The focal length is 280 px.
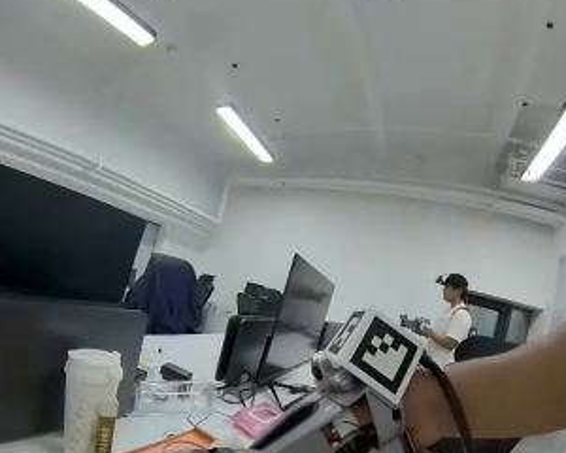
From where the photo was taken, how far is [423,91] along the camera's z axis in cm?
310.7

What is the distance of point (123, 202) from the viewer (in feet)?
11.86

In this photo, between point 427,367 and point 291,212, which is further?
point 291,212

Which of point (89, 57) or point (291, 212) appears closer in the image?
point (89, 57)

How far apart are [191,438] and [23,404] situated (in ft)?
0.99

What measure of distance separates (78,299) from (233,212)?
14.818ft

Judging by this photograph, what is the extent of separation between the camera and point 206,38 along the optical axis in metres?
2.81

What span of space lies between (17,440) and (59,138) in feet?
11.51

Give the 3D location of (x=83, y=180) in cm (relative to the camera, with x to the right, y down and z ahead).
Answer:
(-238.8, -70.1, 305.0)

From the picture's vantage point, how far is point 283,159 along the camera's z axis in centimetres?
494.3

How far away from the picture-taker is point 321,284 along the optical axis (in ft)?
3.54

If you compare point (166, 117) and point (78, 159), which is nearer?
point (78, 159)

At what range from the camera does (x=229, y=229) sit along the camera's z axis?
194.05 inches

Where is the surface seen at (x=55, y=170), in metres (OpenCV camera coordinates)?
(-2.578, -0.815, 2.752)

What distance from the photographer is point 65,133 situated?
9.017 feet

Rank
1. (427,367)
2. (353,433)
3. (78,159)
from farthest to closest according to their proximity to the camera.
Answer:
(78,159) → (427,367) → (353,433)

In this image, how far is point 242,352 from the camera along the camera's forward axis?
2.973 feet

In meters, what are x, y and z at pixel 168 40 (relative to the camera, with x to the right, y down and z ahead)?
(-1.090, -2.065, 2.806)

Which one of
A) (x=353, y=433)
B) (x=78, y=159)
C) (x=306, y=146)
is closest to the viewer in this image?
(x=353, y=433)

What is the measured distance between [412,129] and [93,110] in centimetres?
384.1

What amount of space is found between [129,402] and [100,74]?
401.7cm

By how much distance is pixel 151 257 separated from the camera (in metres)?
1.48

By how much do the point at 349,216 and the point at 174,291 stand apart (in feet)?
10.75
